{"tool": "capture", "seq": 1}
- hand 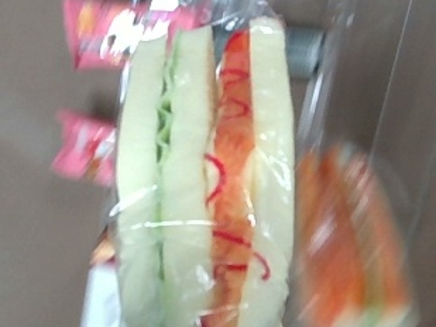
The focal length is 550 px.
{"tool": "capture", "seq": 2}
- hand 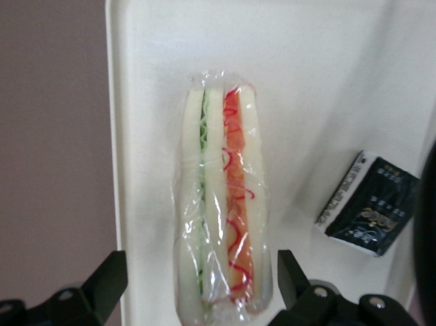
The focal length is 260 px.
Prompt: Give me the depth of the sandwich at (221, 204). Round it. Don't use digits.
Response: fourteen centimetres

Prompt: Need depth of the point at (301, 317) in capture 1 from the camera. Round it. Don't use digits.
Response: twenty-nine centimetres

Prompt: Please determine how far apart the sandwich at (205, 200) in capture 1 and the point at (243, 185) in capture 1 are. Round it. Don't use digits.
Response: one centimetre

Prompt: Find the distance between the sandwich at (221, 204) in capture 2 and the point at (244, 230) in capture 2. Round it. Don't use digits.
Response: two centimetres

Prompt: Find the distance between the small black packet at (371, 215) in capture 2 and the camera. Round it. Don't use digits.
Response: nineteen centimetres

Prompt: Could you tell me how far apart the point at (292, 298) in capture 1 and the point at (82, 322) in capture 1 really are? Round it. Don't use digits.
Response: thirty-six centimetres

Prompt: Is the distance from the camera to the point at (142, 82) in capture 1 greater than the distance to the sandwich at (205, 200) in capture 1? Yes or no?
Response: yes

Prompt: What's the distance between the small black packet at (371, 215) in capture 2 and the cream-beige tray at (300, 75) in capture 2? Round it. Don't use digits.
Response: twelve centimetres

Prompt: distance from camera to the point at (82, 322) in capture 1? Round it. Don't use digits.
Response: fifty-nine centimetres

